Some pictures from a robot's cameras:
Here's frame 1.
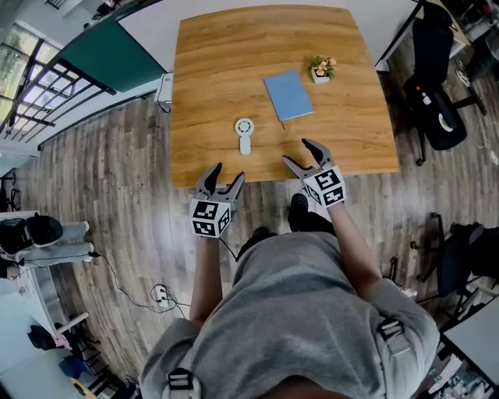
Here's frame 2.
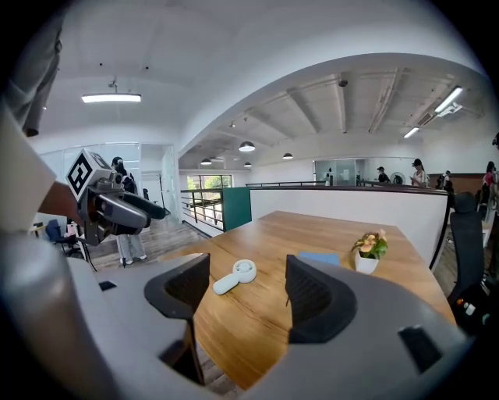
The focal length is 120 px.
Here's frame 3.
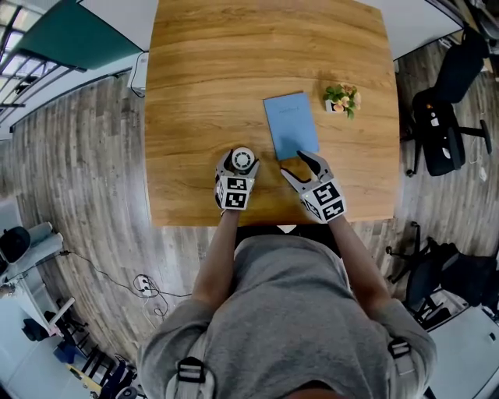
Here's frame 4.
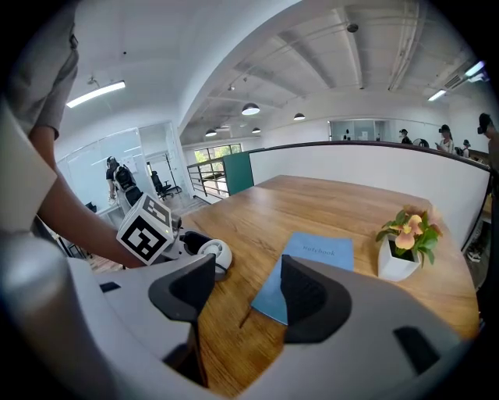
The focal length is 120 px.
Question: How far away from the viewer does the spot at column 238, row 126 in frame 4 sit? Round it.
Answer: 557 cm.

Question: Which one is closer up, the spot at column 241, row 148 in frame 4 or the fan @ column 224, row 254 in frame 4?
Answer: The fan @ column 224, row 254 in frame 4.

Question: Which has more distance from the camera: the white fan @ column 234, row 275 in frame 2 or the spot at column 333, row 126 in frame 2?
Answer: The spot at column 333, row 126 in frame 2.

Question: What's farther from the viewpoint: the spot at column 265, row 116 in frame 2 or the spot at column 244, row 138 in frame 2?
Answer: The spot at column 244, row 138 in frame 2.

